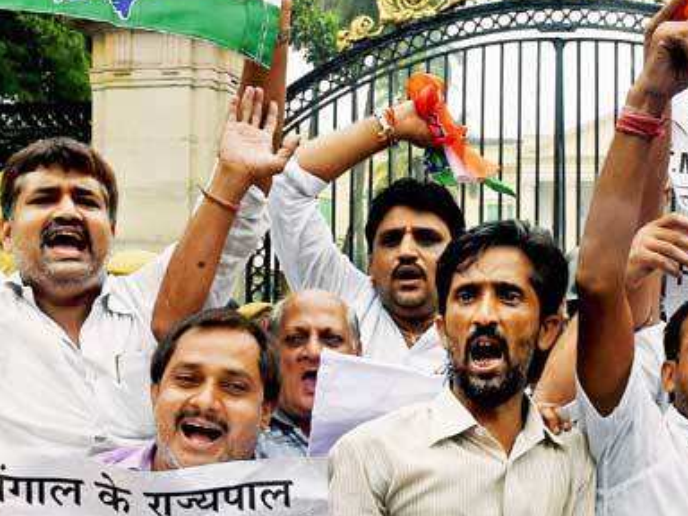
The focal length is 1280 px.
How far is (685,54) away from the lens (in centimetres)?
264

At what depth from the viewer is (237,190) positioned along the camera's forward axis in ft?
10.8

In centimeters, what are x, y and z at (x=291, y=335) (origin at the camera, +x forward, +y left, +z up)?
(350, 14, -21)

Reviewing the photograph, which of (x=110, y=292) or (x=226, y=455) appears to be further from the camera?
(x=110, y=292)

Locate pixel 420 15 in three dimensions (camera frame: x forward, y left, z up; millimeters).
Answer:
(8784, -522, 1668)

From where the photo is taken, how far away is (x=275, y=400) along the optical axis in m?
3.00

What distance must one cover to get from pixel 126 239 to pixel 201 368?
19.8 ft

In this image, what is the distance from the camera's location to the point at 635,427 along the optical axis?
2.69 metres

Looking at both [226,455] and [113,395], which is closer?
[226,455]

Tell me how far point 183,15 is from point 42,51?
13781 mm

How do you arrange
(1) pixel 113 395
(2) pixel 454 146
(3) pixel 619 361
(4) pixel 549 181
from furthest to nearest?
(4) pixel 549 181 → (2) pixel 454 146 → (1) pixel 113 395 → (3) pixel 619 361

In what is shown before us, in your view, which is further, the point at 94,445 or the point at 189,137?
the point at 189,137

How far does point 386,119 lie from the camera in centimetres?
457

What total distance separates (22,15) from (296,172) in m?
12.1

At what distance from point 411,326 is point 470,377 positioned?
1.43 m

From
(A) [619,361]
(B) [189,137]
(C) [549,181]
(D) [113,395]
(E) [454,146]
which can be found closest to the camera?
(A) [619,361]

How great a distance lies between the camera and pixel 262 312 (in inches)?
169

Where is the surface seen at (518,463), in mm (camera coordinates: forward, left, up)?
(2623, -358, -420)

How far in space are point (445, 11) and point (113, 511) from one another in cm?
663

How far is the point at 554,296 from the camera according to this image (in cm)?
280

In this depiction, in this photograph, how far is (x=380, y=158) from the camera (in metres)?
23.1

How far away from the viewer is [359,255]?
1270 centimetres

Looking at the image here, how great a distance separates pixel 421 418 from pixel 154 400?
598 millimetres
